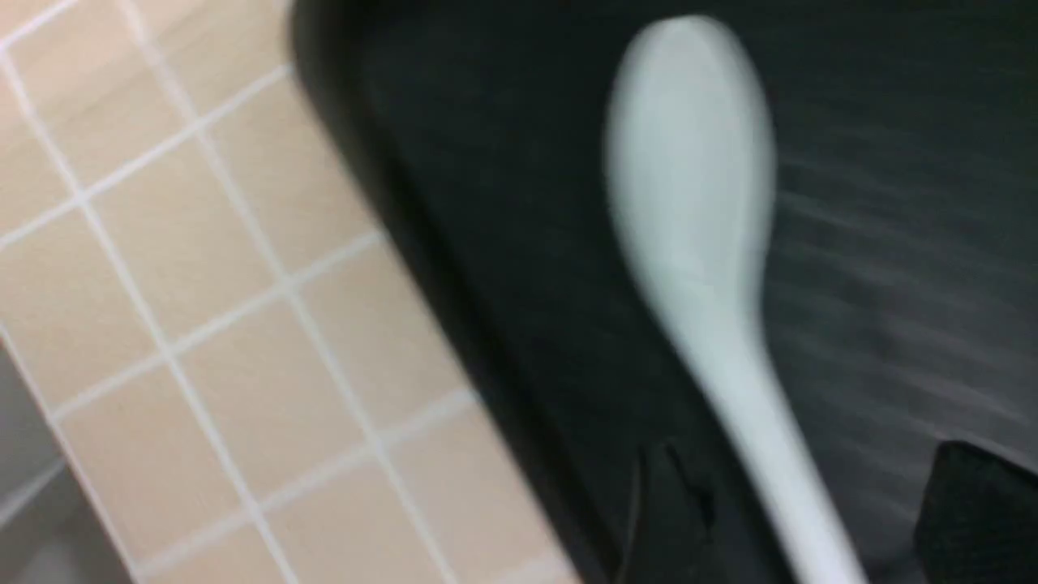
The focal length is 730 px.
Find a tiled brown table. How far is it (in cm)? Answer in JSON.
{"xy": [203, 285], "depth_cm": 21.2}
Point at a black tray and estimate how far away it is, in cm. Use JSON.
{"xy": [486, 243], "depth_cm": 20.4}
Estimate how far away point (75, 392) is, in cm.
21.6
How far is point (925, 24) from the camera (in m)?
0.193
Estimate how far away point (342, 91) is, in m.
0.205
